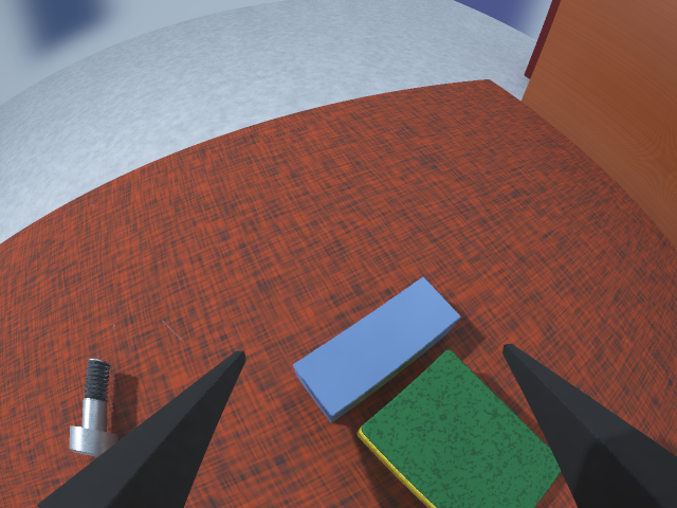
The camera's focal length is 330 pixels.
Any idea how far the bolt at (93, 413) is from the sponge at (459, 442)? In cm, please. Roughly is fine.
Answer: 19 centimetres
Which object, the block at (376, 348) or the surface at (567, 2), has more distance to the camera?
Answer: the surface at (567, 2)
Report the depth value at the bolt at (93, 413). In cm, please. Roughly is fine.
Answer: 14 centimetres
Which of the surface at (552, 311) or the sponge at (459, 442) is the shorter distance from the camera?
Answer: the sponge at (459, 442)
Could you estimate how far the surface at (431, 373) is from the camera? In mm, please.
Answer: 147 millimetres
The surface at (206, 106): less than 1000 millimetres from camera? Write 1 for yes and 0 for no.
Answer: 0
